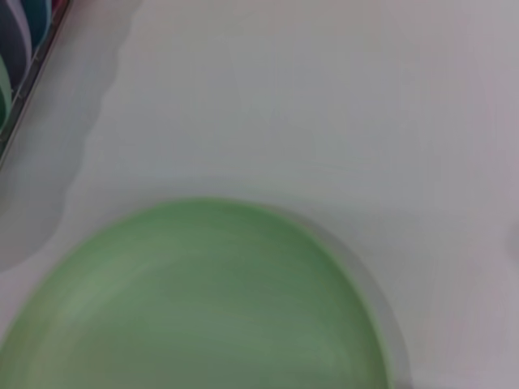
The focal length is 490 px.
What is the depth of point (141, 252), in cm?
27.8
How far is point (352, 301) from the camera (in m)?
0.238
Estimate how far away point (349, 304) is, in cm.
23.7
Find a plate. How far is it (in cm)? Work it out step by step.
Location: (195, 301)
Endpoints: (35, 294), (358, 294)
Span in the image = 358 − 35 = 323 px
Real span ≈ 17.7 cm
Distance from the camera = focal length × real span / span in the image = 490 × 17.7 / 323 = 26.9 cm
